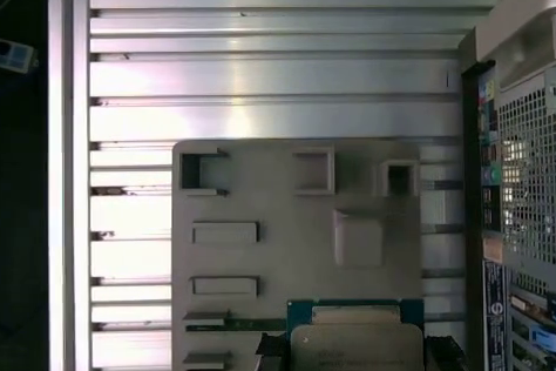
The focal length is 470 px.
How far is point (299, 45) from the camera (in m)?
0.42
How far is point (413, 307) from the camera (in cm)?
15.7
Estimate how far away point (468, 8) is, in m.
0.42
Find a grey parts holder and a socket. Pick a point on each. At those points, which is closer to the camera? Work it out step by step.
Grey parts holder: at (280, 221), depth ≈ 40.6 cm
Socket: at (20, 60), depth ≈ 119.2 cm
Compare the depths: 40.6 < 119.2
Answer: grey parts holder
